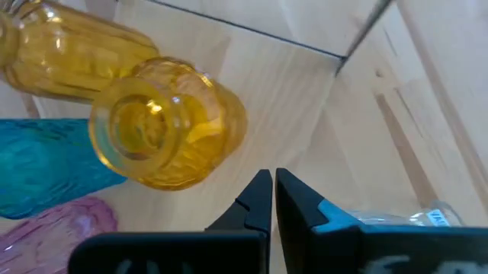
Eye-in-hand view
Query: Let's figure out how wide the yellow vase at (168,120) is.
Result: 0.067 metres.
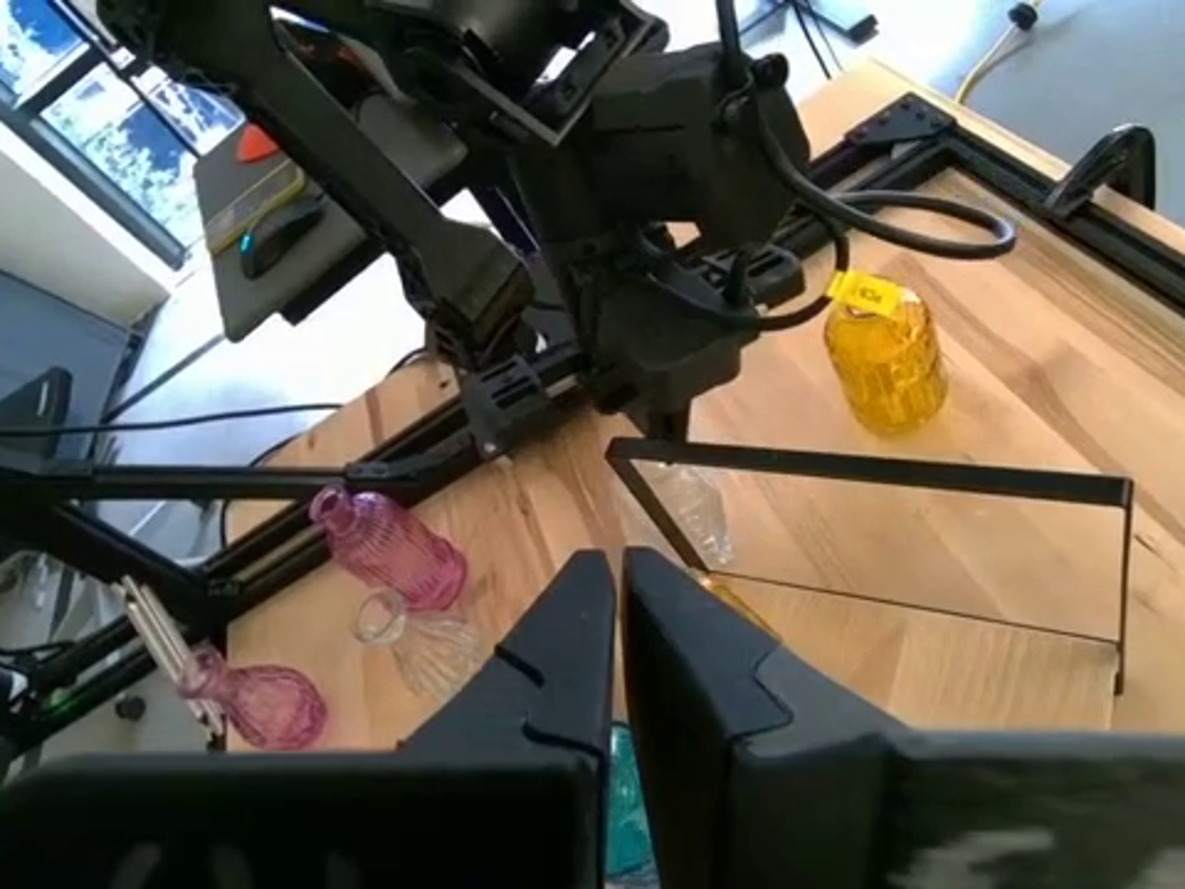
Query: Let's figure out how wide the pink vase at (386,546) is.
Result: 0.058 metres.
